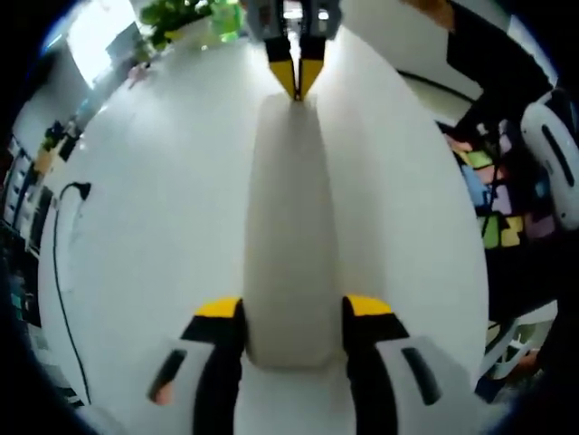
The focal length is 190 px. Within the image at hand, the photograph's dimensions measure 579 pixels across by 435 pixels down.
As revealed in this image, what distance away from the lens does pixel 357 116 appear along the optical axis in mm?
191

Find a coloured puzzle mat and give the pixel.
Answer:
(498,200)

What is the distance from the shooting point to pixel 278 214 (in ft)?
0.371

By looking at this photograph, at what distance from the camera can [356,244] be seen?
0.135 metres

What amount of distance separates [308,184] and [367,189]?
2.40 inches

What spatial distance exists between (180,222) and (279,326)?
125mm

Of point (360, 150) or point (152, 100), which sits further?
point (152, 100)

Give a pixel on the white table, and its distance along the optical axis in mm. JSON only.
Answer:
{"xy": [155, 208], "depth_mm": 157}

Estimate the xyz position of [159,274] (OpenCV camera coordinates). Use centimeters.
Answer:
(-12.1, 5.3, 13.0)

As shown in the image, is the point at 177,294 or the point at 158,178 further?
the point at 158,178

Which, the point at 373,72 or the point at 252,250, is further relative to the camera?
the point at 373,72

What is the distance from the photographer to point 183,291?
125 millimetres

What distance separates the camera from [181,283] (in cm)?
12.7

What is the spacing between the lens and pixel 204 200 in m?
0.156

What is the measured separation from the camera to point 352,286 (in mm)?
122

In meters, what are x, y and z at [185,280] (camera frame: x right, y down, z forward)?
(-0.089, 0.054, 0.128)

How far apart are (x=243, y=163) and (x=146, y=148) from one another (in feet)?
0.591

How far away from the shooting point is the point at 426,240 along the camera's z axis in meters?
0.131

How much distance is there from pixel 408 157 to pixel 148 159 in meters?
0.316

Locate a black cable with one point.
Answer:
(83,189)
